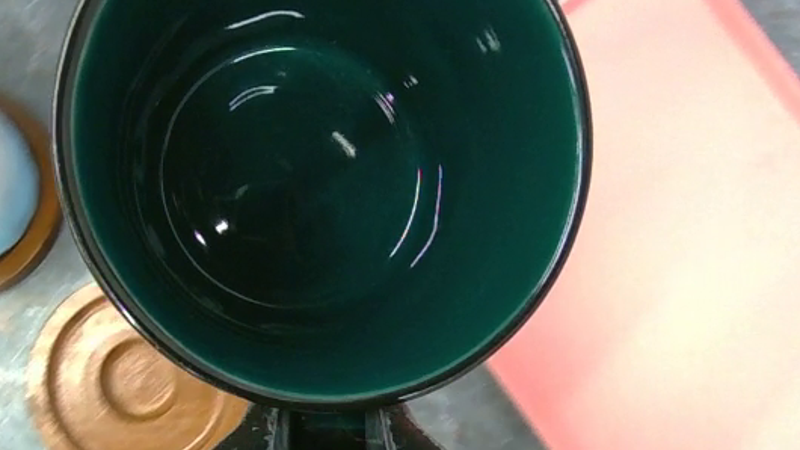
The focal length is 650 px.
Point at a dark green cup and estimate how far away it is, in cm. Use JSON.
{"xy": [323, 156], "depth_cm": 15.5}
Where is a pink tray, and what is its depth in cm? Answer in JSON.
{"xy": [737, 370], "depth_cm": 33.6}
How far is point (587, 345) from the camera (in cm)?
33.5
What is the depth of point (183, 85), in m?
0.140
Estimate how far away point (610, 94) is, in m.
0.345
